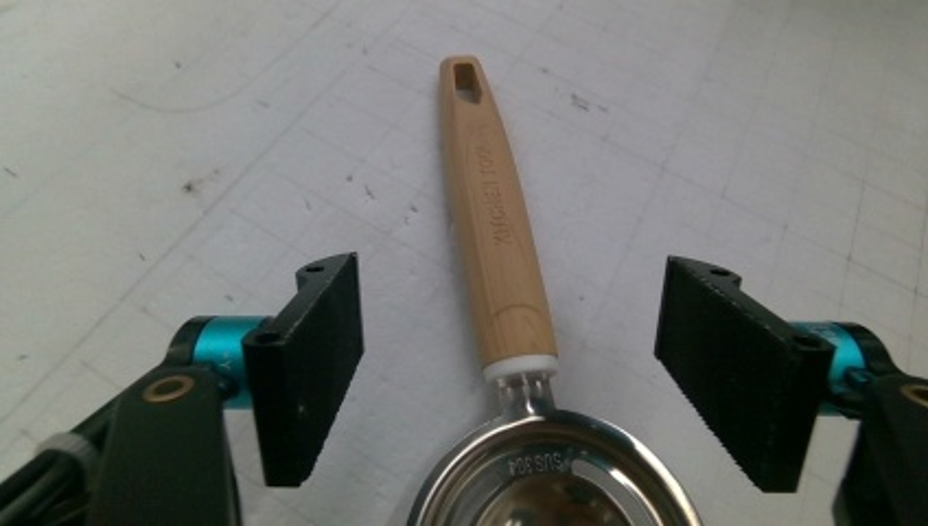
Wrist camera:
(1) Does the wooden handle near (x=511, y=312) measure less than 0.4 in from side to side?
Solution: no
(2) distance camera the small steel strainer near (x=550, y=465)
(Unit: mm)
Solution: 120 mm
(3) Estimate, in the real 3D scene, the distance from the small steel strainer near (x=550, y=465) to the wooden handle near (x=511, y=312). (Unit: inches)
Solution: 1.6 in
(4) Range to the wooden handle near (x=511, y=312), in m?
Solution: 0.127 m
